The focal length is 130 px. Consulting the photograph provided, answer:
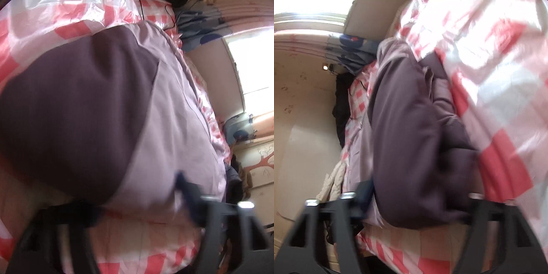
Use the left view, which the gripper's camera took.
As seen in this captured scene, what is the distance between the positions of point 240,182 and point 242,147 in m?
1.225

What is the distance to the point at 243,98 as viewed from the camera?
0.967m

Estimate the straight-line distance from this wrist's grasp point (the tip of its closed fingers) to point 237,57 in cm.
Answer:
131.7

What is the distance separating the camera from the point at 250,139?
117.1 centimetres

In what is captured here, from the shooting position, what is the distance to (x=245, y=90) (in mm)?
901

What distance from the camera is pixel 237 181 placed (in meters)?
0.575

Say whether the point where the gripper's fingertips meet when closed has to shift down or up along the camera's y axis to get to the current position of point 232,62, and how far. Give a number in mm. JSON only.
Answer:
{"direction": "up", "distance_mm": 720}

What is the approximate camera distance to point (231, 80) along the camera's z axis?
36.05 inches

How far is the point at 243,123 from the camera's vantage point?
42.25 inches

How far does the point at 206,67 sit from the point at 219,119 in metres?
0.636

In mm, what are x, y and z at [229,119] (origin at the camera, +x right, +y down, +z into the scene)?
(1050, -205, 1188)

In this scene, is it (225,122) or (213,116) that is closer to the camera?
(213,116)

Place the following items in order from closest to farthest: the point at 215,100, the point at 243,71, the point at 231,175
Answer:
the point at 231,175, the point at 243,71, the point at 215,100

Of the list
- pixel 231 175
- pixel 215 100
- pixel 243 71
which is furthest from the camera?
pixel 215 100

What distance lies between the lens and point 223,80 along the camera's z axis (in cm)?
95.8

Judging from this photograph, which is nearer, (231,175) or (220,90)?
(231,175)

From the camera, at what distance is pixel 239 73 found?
0.834 metres

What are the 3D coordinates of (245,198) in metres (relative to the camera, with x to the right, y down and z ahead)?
(1.305, 0.730, 1.013)

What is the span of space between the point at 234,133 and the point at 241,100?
392mm

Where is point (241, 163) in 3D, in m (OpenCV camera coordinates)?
(1.481, 0.362, 1.372)

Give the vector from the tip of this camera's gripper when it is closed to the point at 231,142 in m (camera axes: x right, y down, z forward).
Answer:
(1.103, 0.017, 1.095)

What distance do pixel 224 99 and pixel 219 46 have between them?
0.574 meters

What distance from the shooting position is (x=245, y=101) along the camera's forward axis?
987 millimetres

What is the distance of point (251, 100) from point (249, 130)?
1.183 ft

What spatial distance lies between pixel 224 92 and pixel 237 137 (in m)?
0.584

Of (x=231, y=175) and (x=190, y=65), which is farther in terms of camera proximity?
(x=190, y=65)
